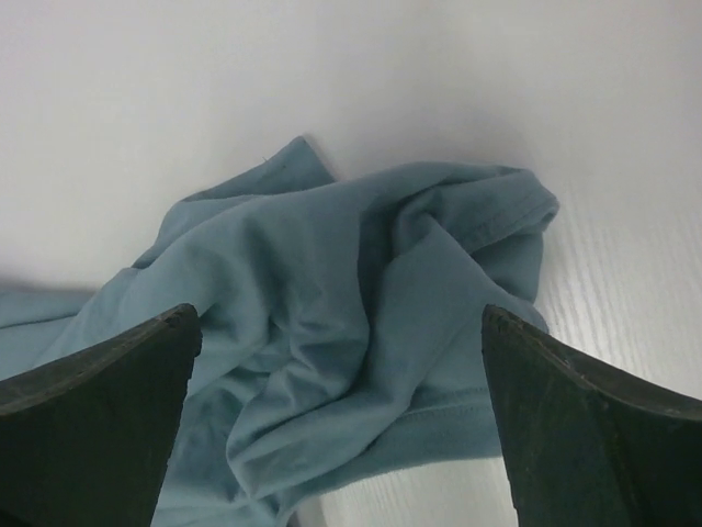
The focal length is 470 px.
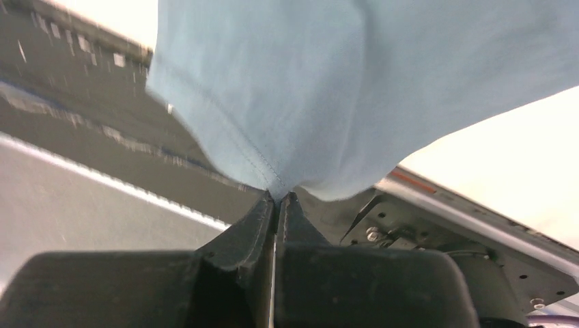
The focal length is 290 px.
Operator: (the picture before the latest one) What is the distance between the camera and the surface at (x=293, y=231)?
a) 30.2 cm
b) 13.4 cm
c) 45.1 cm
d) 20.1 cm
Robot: d)
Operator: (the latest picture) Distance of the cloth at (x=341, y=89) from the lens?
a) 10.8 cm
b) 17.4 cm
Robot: b)
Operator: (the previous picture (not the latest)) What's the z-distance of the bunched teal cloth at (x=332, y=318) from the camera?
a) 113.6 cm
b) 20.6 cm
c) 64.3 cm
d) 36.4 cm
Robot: b)
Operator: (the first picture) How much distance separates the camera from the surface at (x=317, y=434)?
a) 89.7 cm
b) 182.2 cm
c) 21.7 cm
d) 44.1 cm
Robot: c)
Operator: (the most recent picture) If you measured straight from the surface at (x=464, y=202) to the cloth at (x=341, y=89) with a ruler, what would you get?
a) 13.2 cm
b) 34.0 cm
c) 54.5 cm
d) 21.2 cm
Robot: a)
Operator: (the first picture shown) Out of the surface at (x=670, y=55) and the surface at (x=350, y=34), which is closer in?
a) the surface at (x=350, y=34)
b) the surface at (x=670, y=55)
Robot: b)
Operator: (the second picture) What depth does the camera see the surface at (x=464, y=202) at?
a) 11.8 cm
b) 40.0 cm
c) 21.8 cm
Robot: c)
